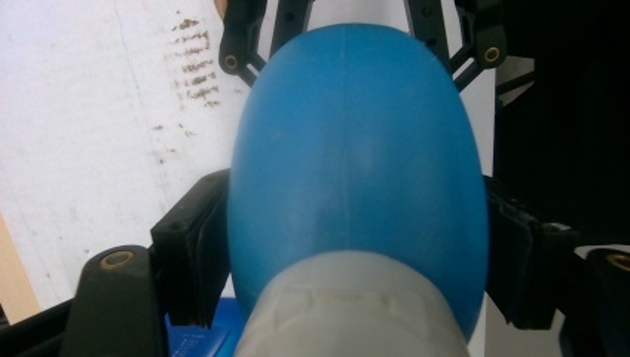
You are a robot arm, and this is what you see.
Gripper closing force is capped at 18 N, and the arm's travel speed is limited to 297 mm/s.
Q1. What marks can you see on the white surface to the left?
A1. There is a column of dark brownish smudges on it, with a few smaller specks nearby.

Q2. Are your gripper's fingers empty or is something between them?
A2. A rounded blue object with a whitish top is between them.

Q3. How far away does point [529, 310] sit from the point where this was shot? Roughly is fine.
A3. 3 inches.

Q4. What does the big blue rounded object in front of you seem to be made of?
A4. It seems to be made of smooth plastic.

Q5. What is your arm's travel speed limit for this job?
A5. 297 mm/s

